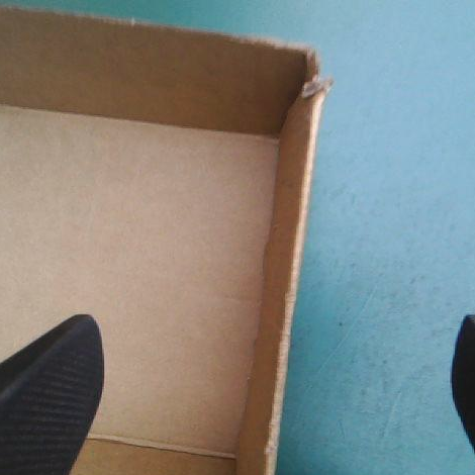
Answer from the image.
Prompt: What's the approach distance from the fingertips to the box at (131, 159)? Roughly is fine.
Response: 17 centimeters in the pointing direction.

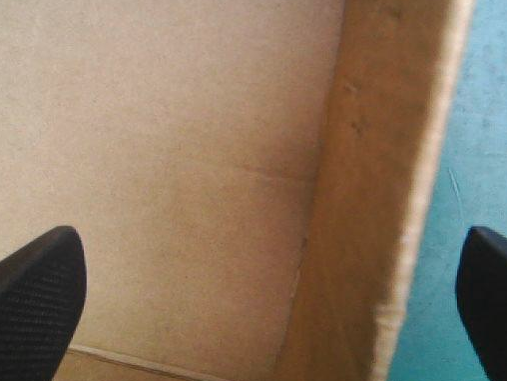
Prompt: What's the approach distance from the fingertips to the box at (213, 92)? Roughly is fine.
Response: 7 centimeters in the pointing direction.

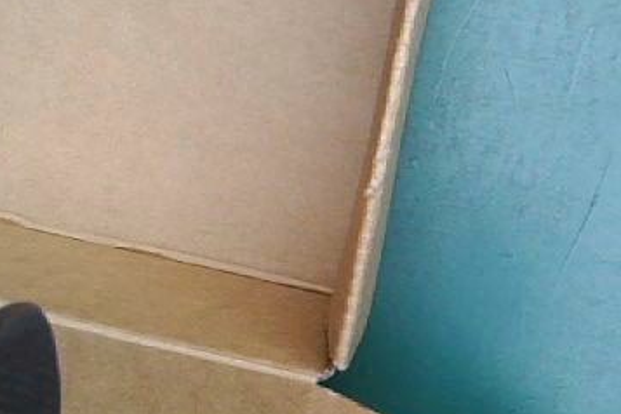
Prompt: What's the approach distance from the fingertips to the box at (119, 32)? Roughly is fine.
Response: 23 centimeters in the pointing direction.

